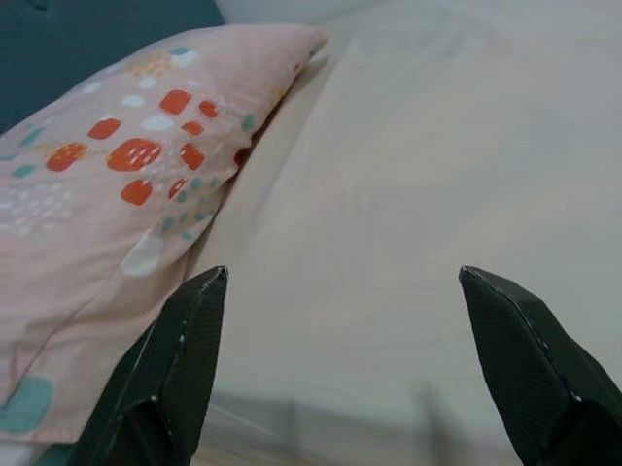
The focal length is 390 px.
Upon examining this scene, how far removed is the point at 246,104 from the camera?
0.480m

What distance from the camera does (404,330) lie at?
23.0 centimetres

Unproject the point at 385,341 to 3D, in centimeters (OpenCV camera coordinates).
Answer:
(4.3, 6.7, 23.1)

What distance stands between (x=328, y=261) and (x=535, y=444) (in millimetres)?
229

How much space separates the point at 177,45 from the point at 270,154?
182 mm

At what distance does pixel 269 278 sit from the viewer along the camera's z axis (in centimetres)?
31.8

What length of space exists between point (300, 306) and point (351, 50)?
1.841 feet

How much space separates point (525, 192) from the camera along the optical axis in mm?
276

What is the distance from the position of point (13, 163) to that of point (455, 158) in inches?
15.58

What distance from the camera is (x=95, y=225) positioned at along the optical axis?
0.300m

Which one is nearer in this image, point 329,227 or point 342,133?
point 329,227

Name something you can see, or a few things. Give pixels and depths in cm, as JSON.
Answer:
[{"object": "pillow", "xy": [117, 184], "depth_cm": 32.7}]

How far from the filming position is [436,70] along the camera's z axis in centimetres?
50.8

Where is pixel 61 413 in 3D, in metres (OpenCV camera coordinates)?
(-0.162, 0.120, 0.251)

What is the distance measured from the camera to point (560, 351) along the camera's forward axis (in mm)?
73

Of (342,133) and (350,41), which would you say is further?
(350,41)

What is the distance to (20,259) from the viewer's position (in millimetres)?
275

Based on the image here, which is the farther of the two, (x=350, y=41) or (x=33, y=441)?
(x=350, y=41)
